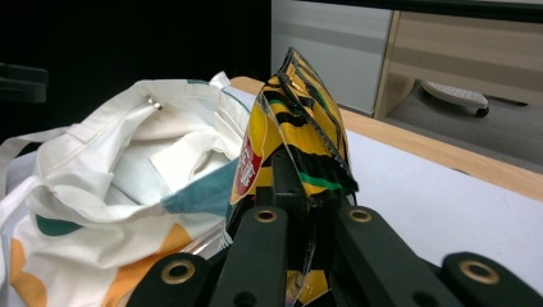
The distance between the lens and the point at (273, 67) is 179.9 centimetres.
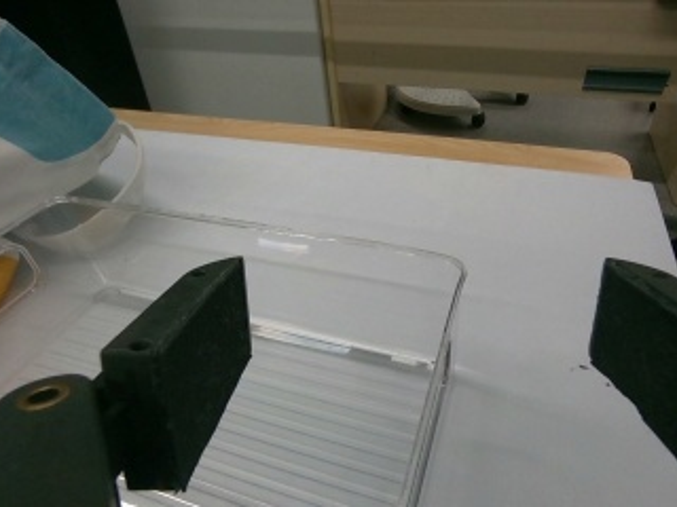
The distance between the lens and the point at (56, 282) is 35.4 centimetres.
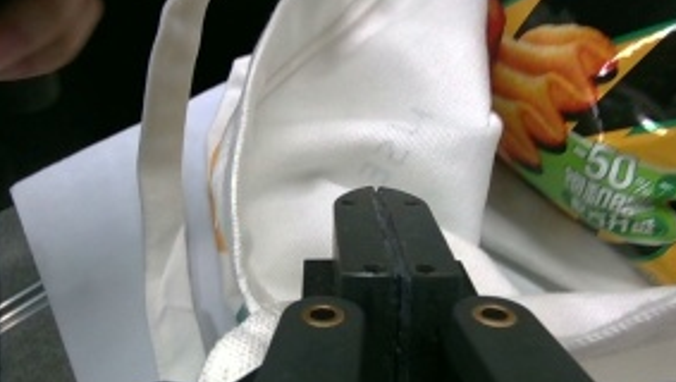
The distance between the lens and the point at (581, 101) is 17.8 centimetres.
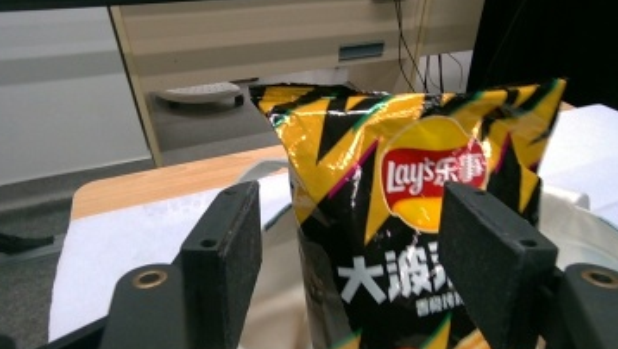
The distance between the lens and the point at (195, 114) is 188.3 centimetres.
